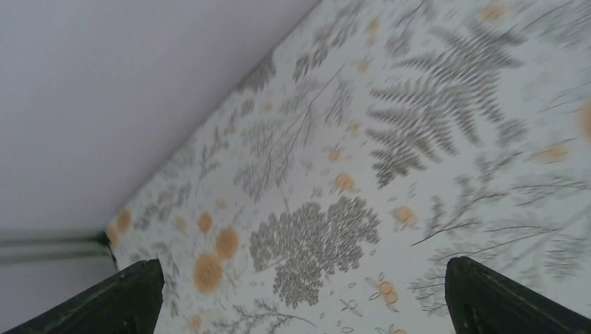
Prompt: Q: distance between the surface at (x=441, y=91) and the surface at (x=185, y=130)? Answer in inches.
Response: 11.2

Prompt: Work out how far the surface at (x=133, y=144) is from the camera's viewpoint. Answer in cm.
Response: 34.6

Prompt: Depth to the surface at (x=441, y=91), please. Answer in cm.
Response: 24.8

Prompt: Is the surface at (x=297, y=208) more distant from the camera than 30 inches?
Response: nope

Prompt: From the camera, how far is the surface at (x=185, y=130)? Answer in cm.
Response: 36.9

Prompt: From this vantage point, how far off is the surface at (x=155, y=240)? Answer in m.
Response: 0.366

